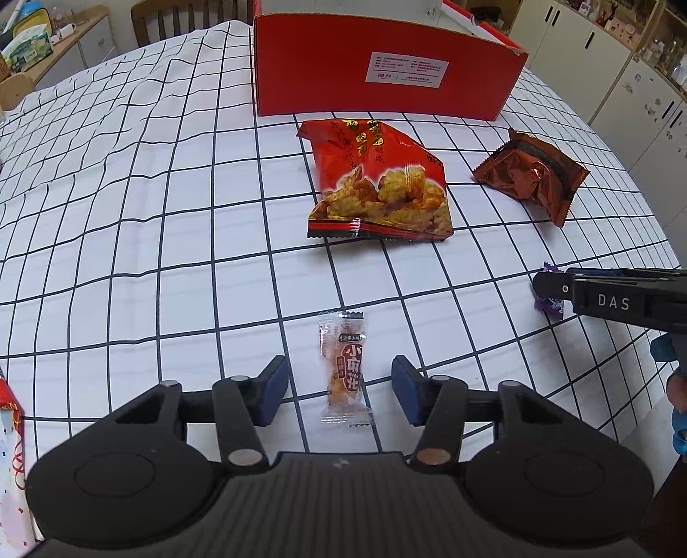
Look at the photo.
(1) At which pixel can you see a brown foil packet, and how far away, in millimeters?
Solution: (533, 176), 225 millimetres
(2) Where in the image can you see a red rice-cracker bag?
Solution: (378, 180)
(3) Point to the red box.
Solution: (381, 64)
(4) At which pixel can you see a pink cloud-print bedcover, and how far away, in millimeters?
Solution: Not visible.
